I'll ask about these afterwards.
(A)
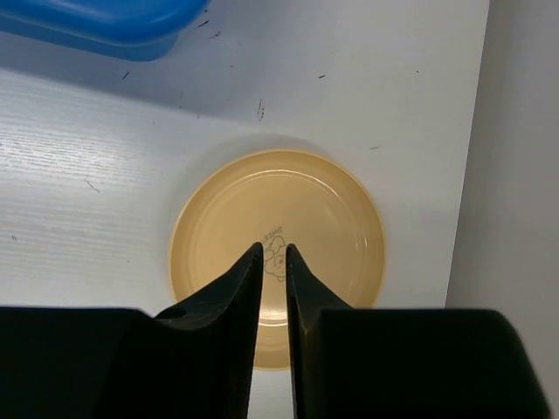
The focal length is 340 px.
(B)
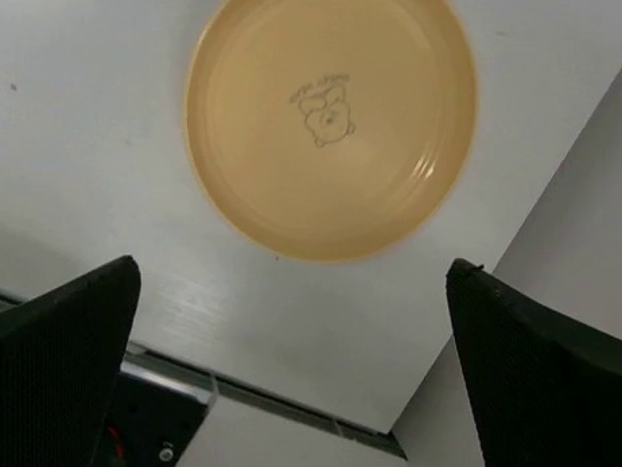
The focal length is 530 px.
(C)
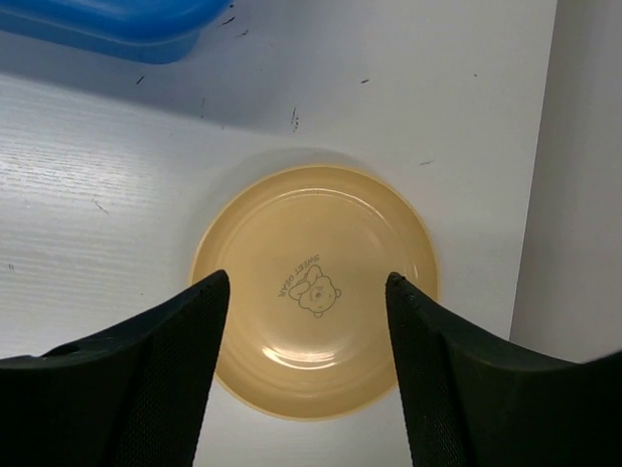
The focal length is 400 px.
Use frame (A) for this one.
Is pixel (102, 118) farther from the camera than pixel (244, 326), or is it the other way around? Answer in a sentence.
Seen from the camera, of pixel (102, 118) and pixel (244, 326) the further one is pixel (102, 118).
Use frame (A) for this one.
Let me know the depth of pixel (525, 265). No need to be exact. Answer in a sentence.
The range from the camera to pixel (525, 265) is 32 centimetres.
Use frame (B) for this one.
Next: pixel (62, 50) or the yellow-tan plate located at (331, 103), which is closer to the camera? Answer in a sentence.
Comparing pixel (62, 50) and the yellow-tan plate located at (331, 103), the smaller distance from the camera belongs to pixel (62, 50).
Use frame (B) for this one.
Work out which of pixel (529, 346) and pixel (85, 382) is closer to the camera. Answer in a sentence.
Of pixel (529, 346) and pixel (85, 382), the lower depth value goes to pixel (529, 346).
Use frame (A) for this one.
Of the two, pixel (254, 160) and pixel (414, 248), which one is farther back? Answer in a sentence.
Checking pixel (254, 160) against pixel (414, 248), the farther from the camera turns out to be pixel (414, 248).
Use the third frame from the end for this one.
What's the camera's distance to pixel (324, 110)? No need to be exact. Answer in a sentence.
The camera depth at pixel (324, 110) is 33 centimetres.
